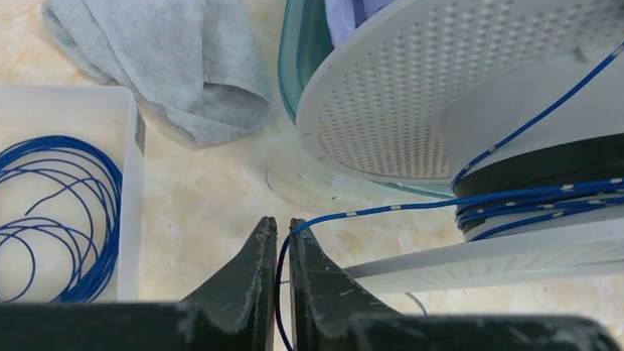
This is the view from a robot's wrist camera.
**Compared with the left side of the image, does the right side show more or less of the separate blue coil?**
less

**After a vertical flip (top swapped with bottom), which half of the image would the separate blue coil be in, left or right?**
left

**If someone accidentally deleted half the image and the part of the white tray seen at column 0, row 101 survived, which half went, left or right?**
right

